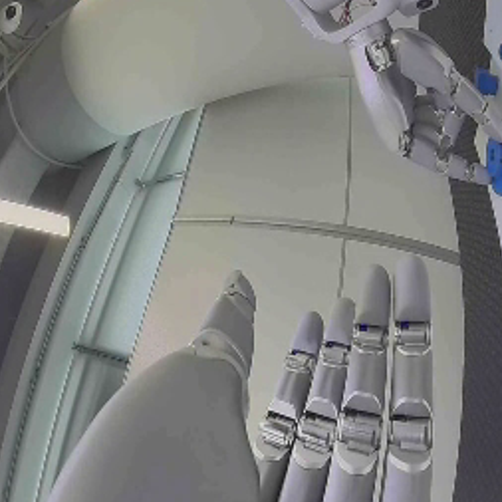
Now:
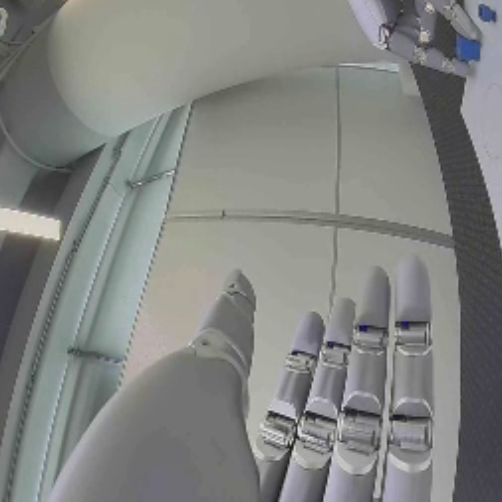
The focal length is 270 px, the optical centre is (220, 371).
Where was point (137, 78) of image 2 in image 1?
[151, 79]
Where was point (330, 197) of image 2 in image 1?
[340, 208]
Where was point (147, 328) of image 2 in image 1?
[154, 329]
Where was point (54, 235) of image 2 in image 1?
[62, 231]
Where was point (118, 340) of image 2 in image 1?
[123, 338]
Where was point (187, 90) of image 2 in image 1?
[200, 93]
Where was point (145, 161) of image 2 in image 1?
[155, 162]
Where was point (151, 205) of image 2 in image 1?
[161, 206]
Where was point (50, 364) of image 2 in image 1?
[55, 359]
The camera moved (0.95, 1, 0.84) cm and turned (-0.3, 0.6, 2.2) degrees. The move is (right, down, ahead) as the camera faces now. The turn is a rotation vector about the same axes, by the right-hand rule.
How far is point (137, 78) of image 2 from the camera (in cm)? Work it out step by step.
Same point in image 1: (151, 79)
Lens distortion: too large to triangulate
Estimated depth ≈ 108.1 cm
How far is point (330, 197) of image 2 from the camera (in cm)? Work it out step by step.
Same point in image 1: (340, 208)
Lens distortion: too large to triangulate
Estimated depth ≈ 98.0 cm
